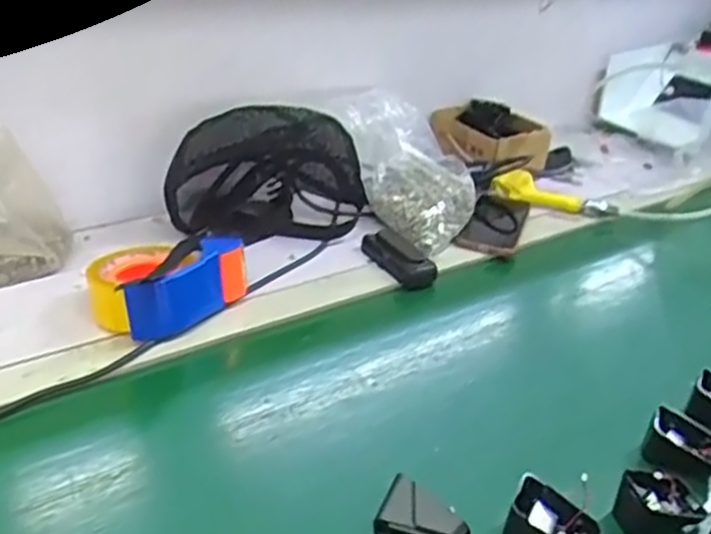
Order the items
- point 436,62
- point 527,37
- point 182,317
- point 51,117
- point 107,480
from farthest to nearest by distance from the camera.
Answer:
point 51,117, point 436,62, point 527,37, point 182,317, point 107,480

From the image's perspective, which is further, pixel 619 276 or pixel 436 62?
pixel 436 62

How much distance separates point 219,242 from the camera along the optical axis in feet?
2.66

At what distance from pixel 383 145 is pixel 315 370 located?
14.61 inches

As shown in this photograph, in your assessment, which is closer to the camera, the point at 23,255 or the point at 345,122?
the point at 23,255

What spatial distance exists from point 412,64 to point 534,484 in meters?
1.33

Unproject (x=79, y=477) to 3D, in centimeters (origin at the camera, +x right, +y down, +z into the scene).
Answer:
(-21.5, 16.4, 59.4)

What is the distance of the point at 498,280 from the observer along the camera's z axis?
971 millimetres

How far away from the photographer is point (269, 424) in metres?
0.67

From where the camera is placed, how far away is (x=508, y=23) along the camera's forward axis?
1.55m

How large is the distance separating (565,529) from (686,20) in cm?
128.9

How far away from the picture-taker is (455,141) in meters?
1.19

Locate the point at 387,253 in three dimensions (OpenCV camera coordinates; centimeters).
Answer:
(3.8, -1.6, 91.1)

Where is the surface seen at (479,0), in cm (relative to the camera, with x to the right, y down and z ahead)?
(26.0, -55.8, 159.5)

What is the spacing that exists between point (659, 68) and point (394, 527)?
1270 millimetres

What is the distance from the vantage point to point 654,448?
2.177 feet

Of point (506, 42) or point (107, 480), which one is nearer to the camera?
point (107, 480)

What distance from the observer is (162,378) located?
79.6 cm

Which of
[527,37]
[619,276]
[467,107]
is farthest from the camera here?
[527,37]

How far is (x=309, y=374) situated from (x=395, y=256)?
0.750 feet

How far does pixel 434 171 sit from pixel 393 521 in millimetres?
587

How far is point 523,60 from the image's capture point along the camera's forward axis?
1.54m

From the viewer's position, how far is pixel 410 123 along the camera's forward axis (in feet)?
3.49
